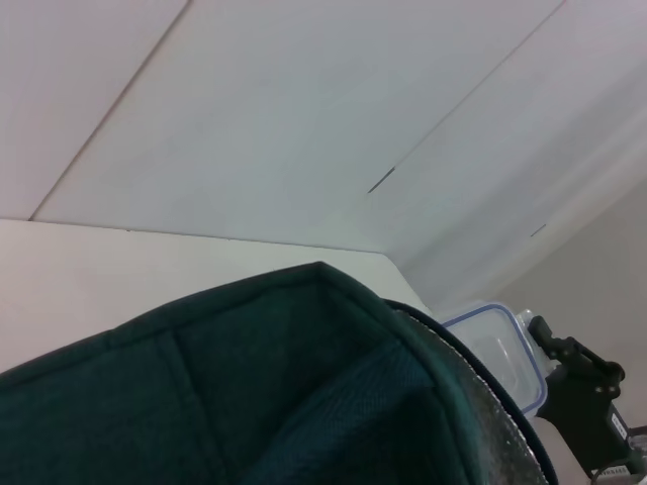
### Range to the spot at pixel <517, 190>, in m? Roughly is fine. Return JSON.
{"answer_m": 1.05}

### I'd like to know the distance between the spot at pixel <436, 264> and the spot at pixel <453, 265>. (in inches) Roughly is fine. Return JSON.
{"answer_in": 3}

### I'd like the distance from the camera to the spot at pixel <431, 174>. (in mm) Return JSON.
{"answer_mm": 799}

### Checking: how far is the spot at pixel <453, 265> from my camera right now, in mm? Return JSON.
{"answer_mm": 1232}

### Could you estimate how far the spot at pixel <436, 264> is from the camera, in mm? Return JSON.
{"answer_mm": 1160}

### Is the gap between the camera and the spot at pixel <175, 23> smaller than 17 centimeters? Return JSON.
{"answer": false}

